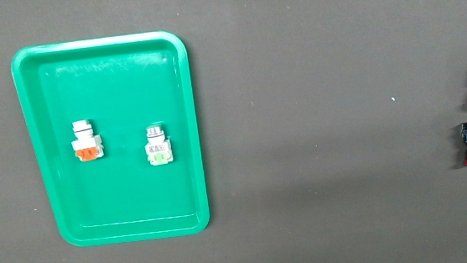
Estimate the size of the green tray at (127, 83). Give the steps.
Actual size: about 33.0 cm
Opposite edges: (96, 40), (124, 241)
Size in the image = sqrt((124 - 96)^2 + (241 - 40)^2) = 203 px
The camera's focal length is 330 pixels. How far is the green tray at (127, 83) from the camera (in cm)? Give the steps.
Depth = focal length * actual size / size in the image = 330 * 33.0 / 203 = 53.6 cm
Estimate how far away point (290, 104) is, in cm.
53.4
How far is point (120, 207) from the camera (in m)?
0.582
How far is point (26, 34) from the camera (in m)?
0.491
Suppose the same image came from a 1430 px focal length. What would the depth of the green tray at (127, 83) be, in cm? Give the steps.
Depth = focal length * actual size / size in the image = 1430 * 33.0 / 203 = 232.5 cm
